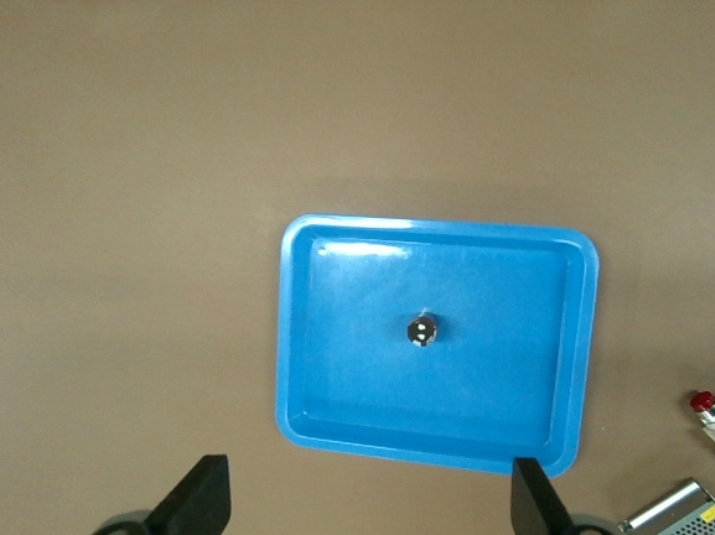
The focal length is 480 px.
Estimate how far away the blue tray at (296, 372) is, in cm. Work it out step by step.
Physical span ≈ 33.4 cm
Opposite edges: (279, 333), (588, 355)
Span in the image = √((588 − 279)² + (355 − 333)²) = 310 px
Depth = focal length × physical span ÷ span in the image = 480 × 33.4 ÷ 310 = 51.7 cm
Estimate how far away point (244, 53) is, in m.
0.54
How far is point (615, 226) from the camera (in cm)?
50.0
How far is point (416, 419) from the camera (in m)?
0.55
